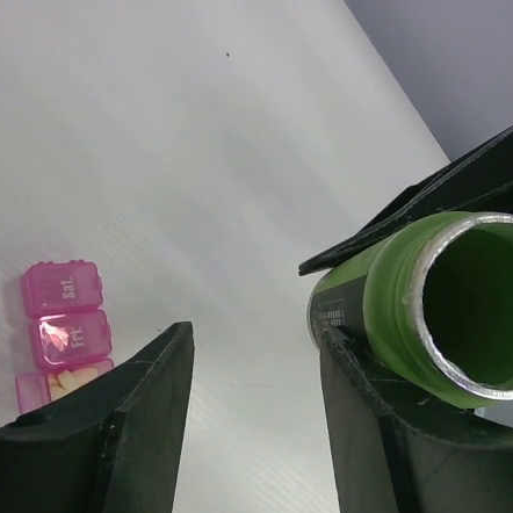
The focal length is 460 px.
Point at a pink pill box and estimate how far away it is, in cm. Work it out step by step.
Position in the image: (53, 287)
Edge pixels: (58, 263), (65, 313)
Apparent span = √((65 - 58)² + (313 - 263)²) = 50 px
True span ≈ 2.8 cm
Depth = focal length · true span / apparent span = 460 · 2.8 / 50 = 25.8 cm
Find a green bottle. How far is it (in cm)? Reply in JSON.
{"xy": [469, 302], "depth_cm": 13.9}
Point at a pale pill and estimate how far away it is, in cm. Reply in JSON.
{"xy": [66, 380], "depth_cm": 24.5}
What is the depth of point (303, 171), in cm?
44.3
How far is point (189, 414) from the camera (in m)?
0.307
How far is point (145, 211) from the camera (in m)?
0.321
